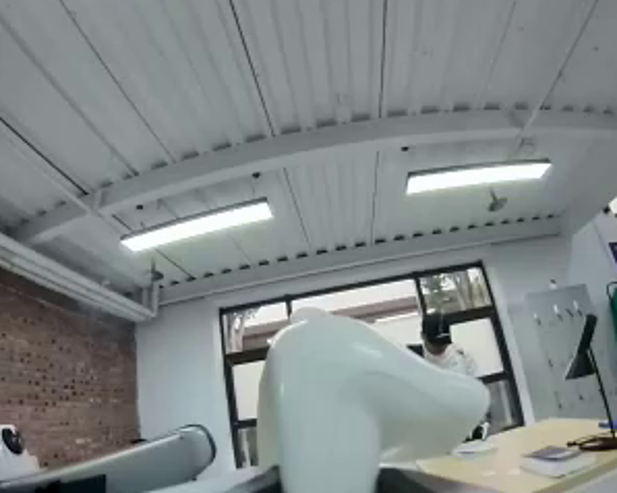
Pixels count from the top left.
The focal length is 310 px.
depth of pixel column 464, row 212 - 3.3 meters
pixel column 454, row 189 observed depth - 2.9 meters
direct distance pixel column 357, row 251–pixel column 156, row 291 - 2.5 meters
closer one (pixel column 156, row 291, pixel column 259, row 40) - pixel column 259, row 40
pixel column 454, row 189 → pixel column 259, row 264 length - 2.3 meters
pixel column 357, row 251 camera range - 3.7 meters
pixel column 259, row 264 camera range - 3.8 meters
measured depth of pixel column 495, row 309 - 3.5 meters
